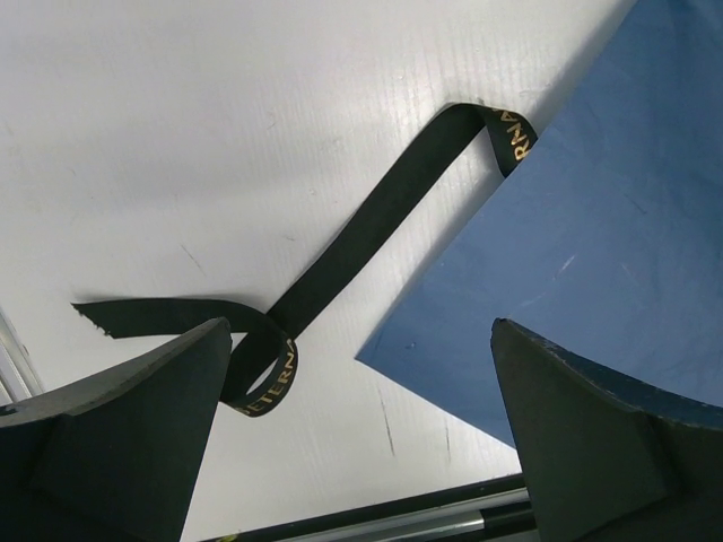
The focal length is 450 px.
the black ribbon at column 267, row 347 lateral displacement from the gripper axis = left by 0.058 metres
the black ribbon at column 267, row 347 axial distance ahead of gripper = 0.057 metres
